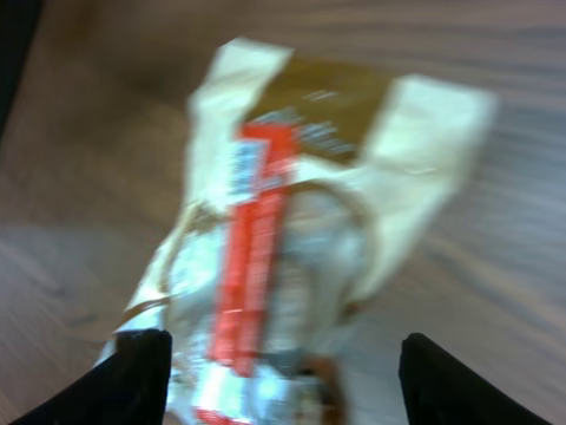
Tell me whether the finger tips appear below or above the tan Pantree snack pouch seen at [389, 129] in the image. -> Below
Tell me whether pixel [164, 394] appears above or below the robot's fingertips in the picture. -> Below
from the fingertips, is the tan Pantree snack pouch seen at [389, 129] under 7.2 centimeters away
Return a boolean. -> False
